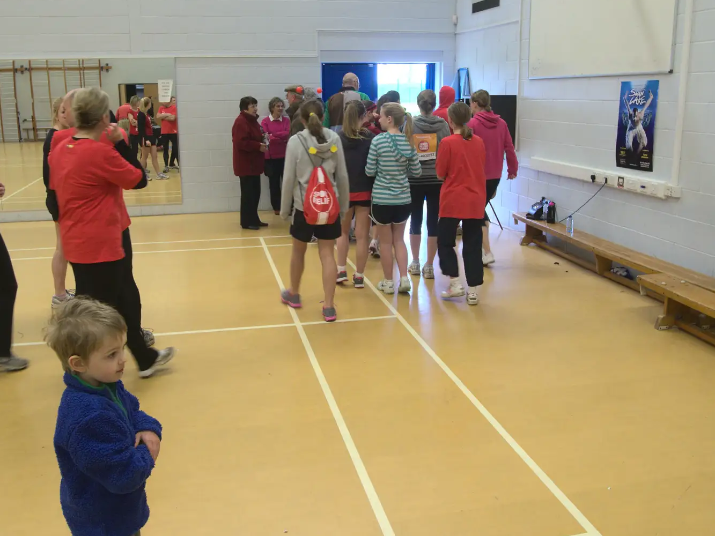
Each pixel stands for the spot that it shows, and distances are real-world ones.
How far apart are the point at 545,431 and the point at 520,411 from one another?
240 millimetres

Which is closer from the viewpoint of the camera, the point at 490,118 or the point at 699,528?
the point at 699,528

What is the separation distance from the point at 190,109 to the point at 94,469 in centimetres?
849

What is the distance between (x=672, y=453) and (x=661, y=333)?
5.87 ft

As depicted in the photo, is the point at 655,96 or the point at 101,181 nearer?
the point at 101,181

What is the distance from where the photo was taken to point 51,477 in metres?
3.04

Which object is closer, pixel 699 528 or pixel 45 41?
pixel 699 528

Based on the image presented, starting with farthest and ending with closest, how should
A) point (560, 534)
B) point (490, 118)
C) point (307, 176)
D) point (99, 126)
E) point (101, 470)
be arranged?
point (490, 118)
point (307, 176)
point (99, 126)
point (560, 534)
point (101, 470)

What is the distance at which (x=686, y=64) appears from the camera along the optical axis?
5.14 metres

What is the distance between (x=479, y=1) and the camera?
8.98 meters

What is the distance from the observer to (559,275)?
20.5 ft

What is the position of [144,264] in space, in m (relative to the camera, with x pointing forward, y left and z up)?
(6.81, 2.11, 0.03)

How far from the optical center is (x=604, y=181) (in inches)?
247

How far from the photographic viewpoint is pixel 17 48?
8.94m

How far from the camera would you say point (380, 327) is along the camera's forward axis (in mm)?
4894

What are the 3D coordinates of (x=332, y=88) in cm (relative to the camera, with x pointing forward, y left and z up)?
(1010, 36, 267)

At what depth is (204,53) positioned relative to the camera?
9.31 metres

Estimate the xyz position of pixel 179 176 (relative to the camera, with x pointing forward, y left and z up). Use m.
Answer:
(9.70, 2.52, 1.30)

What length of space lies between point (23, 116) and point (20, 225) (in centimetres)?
175

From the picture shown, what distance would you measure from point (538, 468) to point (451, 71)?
8055 millimetres

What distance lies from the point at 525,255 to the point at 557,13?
8.33 feet

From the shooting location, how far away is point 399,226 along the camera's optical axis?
18.1ft

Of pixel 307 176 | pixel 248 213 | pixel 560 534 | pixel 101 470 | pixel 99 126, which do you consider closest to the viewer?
pixel 101 470
